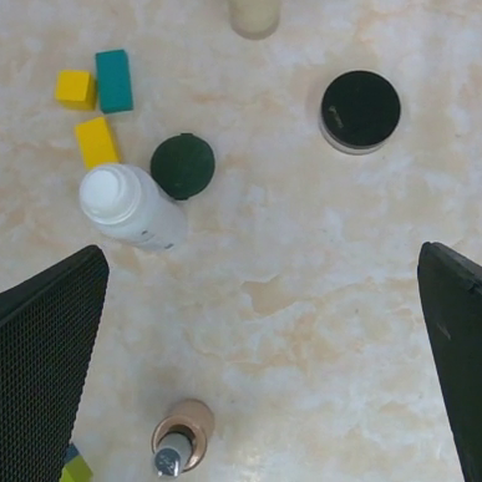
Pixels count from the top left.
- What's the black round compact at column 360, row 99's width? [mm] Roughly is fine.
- 62 millimetres
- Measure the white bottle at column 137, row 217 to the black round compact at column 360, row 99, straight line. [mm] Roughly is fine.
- 208 millimetres
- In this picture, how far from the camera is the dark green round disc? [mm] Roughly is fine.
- 430 millimetres
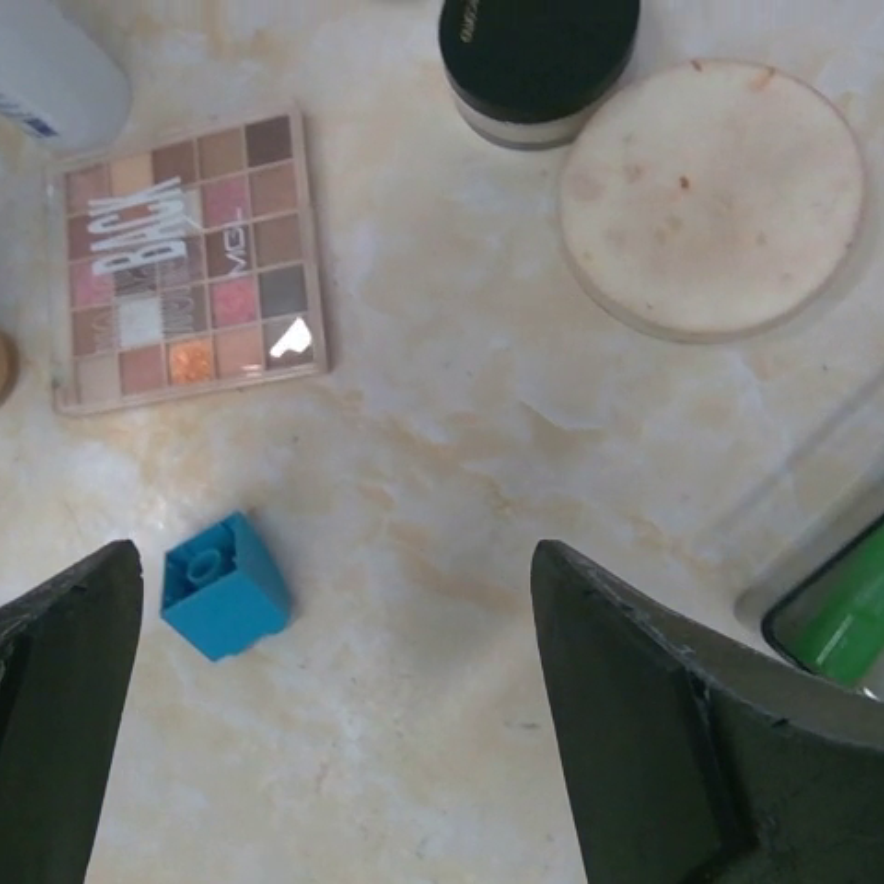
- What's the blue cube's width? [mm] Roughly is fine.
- 39 millimetres
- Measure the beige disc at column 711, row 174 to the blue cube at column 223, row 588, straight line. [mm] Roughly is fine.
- 197 millimetres
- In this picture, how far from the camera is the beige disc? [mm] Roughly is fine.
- 241 millimetres
